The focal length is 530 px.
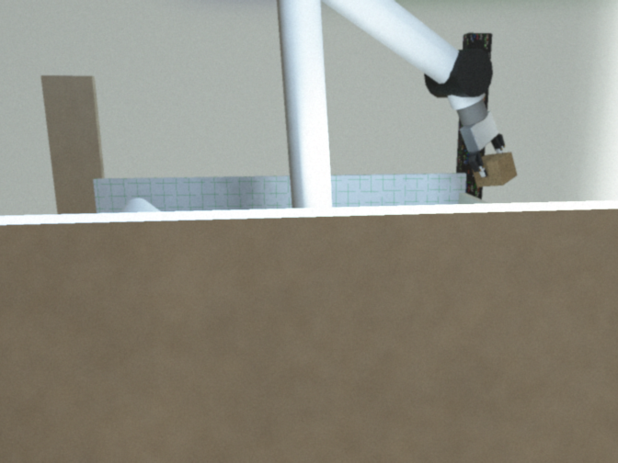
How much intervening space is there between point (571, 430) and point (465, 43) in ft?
7.90

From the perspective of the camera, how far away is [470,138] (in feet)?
4.09

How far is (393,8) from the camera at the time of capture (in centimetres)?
106.0

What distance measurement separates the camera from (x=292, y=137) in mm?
1039

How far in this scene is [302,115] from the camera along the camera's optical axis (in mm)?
1017

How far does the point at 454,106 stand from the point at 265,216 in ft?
3.52

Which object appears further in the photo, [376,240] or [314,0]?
[314,0]

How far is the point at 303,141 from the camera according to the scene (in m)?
1.03

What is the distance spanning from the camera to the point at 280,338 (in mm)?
274

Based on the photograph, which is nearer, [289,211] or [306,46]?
[289,211]

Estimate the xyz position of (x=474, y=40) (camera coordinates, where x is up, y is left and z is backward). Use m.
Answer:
(0.874, -0.755, -2.403)

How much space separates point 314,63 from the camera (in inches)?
39.37

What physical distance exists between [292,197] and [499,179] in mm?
530

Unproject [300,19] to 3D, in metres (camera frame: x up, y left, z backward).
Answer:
(0.385, 0.016, -0.974)

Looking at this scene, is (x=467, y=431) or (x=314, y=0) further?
(x=314, y=0)

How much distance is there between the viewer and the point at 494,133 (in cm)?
127.7

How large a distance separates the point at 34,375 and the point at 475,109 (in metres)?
1.14
